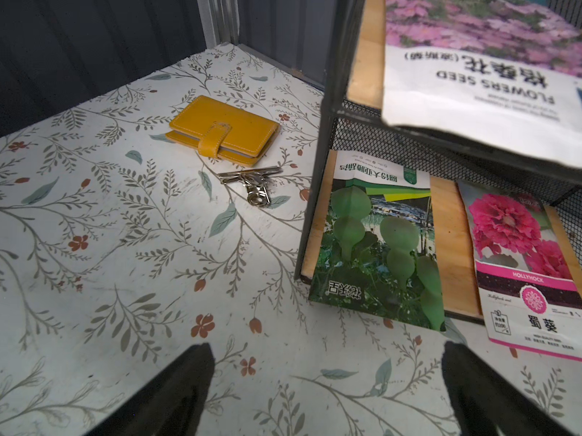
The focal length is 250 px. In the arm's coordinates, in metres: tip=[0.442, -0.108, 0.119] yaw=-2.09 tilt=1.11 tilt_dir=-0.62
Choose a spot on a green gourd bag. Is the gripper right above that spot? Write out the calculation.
Green gourd bag: pixel (379, 249)
Spot straight below the gripper: (295, 381)
Offset right in the image ≈ 0.072 m
Offset up in the image ≈ 0.101 m
Image right, in the arm's axes = (cos(yaw), sin(yaw)) = (cos(-2.09), sin(-2.09)) = (-0.496, -0.868)
Image up, in the arm's axes = (-sin(yaw), cos(yaw)) = (0.868, -0.496)
Move = offset right × image right + offset up × image up = 0.072 × (-0.496, -0.868) + 0.101 × (0.868, -0.496) = (0.052, -0.113) m
Goal = tip + move = (0.442, -0.108) + (0.052, -0.113) = (0.494, -0.221) m
Distance to move = √(0.052² + (-0.113)²) = 0.124 m
Lined up (within 0.02 m)? 0.124 ≥ 0.02, so no
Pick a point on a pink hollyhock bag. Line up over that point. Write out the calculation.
Pink hollyhock bag: pixel (523, 272)
Spot straight below the gripper: (295, 381)
Offset right in the image ≈ 0.221 m
Offset up in the image ≈ 0.087 m
Image right, in the arm's axes = (cos(yaw), sin(yaw)) = (cos(-2.09), sin(-2.09)) = (-0.496, -0.868)
Image up, in the arm's axes = (-sin(yaw), cos(yaw)) = (0.868, -0.496)
Move = offset right × image right + offset up × image up = 0.221 × (-0.496, -0.868) + 0.087 × (0.868, -0.496) = (-0.034, -0.235) m
Goal = tip + move = (0.442, -0.108) + (-0.034, -0.235) = (0.408, -0.343) m
Distance to move = √((-0.034)² + (-0.235)²) = 0.237 m
Lined up before moving (within 0.02 m)? 0.237 ≥ 0.02, so no
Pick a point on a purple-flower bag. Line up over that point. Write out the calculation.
Purple-flower bag: pixel (504, 87)
Spot straight below the gripper: (295, 381)
Offset right in the image ≈ 0.052 m
Offset up in the image ≈ 0.071 m
Image right, in the arm's axes = (cos(yaw), sin(yaw)) = (cos(-2.09), sin(-2.09)) = (-0.496, -0.868)
Image up, in the arm's axes = (-sin(yaw), cos(yaw)) = (0.868, -0.496)
Move = offset right × image right + offset up × image up = 0.052 × (-0.496, -0.868) + 0.071 × (0.868, -0.496) = (0.036, -0.080) m
Goal = tip + move = (0.442, -0.108) + (0.036, -0.080) = (0.478, -0.188) m
Distance to move = √(0.036² + (-0.080)²) = 0.088 m
Lined up before moving (within 0.02 m)? 0.088 ≥ 0.02, so no
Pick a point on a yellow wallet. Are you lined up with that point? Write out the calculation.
Yellow wallet: pixel (224, 130)
Spot straight below the gripper: (295, 381)
Offset right in the image ≈ -0.097 m
Offset up in the image ≈ 0.221 m
Image right, in the arm's axes = (cos(yaw), sin(yaw)) = (cos(-2.09), sin(-2.09)) = (-0.496, -0.868)
Image up, in the arm's axes = (-sin(yaw), cos(yaw)) = (0.868, -0.496)
Move = offset right × image right + offset up × image up = -0.097 × (-0.496, -0.868) + 0.221 × (0.868, -0.496) = (0.240, -0.025) m
Goal = tip + move = (0.442, -0.108) + (0.240, -0.025) = (0.682, -0.133) m
Distance to move = √(0.240² + (-0.025)²) = 0.241 m
Lined up (within 0.02 m)? 0.241 ≥ 0.02, so no
